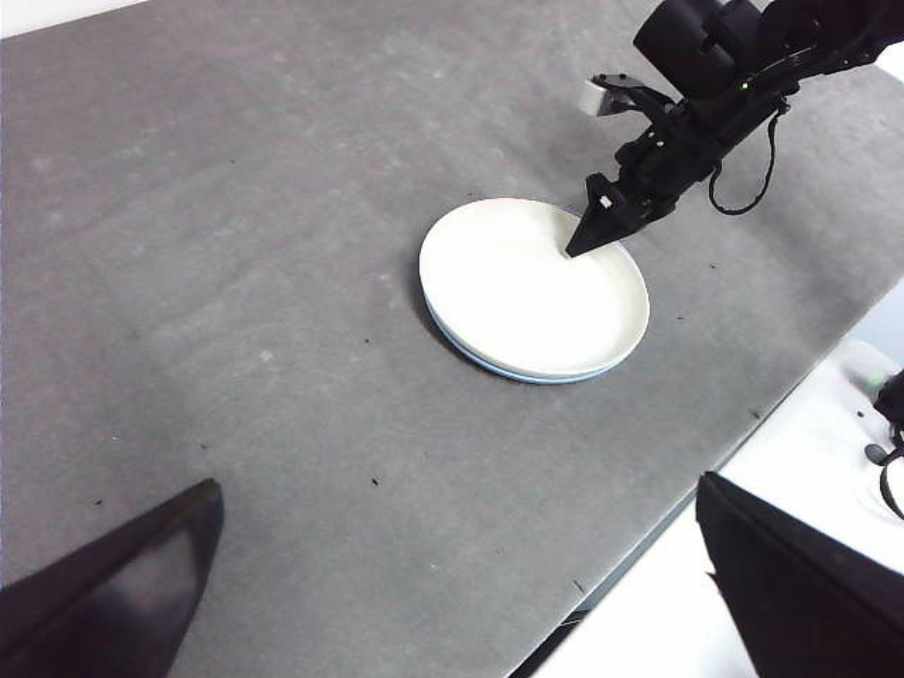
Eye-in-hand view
How far ahead of the fingertips is the white plate at (544, 317), measured along the gripper's pointing direction? Use inches.
=> About 16.5 inches along the axis.
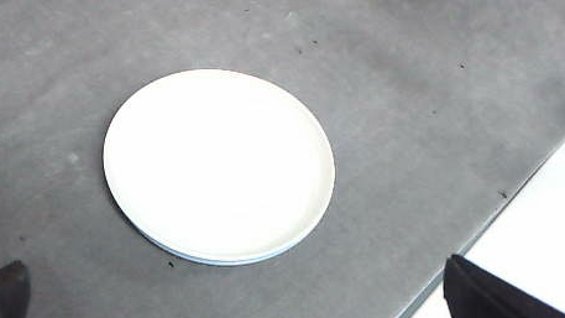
How far ahead of the fingertips is the white plate at (220, 162), measured along the gripper's pointing direction? Use inches.
=> About 14.5 inches along the axis.
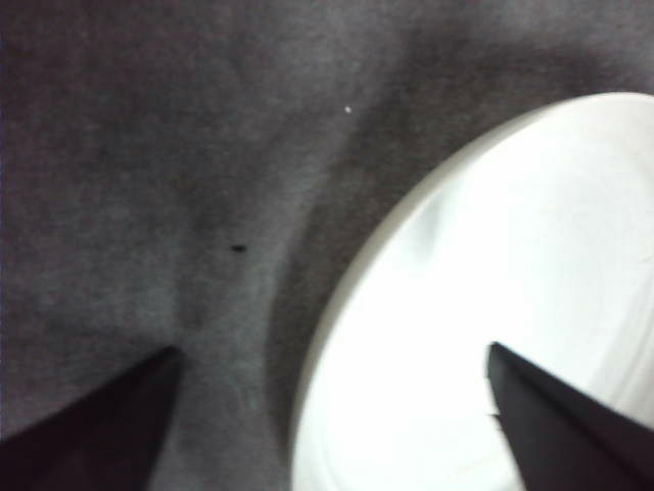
How far ahead of the fingertips is the white plate at (521, 246), measured along the gripper's pointing direction? Use inches.
=> About 1.9 inches along the axis.
